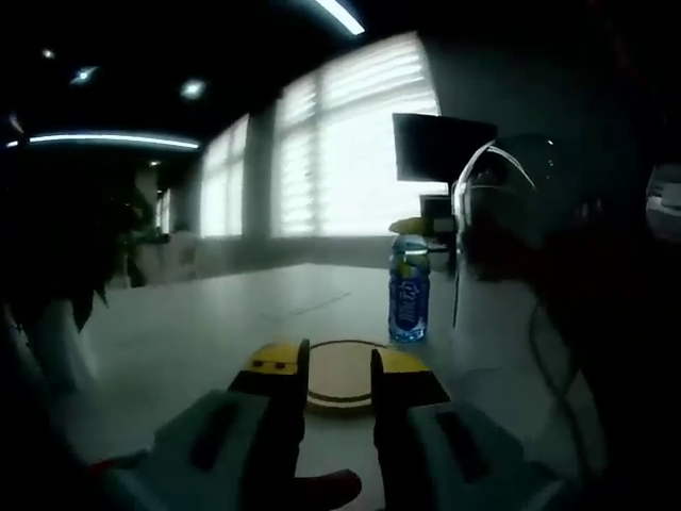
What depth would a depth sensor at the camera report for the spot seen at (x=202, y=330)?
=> ~0.37 m.
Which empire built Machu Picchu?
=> Machu Picchu was built by the Inca Empire.
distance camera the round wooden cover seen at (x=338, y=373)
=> ~0.25 m.
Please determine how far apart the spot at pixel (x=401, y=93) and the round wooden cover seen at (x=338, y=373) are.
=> ~1.90 m.
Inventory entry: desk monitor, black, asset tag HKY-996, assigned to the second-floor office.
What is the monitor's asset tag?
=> The monitor's asset tag is HKY-996.
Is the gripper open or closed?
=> It is open.
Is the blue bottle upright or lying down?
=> The blue bottle is standing upright.
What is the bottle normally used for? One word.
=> Drinking
